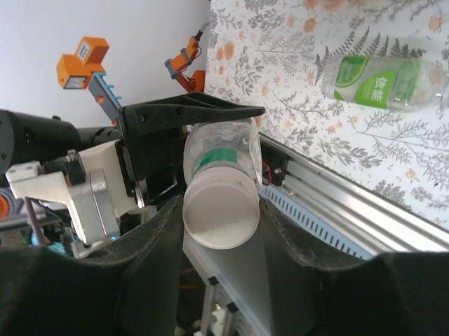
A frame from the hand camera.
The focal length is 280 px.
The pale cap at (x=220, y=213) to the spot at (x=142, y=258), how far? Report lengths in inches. ~2.7 in
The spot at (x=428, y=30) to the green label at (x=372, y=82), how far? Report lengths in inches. ~3.4 in
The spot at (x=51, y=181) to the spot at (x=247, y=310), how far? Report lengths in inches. ~27.9 in
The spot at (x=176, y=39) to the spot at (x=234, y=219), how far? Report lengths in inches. ~27.9 in
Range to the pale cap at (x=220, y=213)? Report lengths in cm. ~14.0 cm
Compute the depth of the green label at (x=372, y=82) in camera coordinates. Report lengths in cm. ~31.8 cm
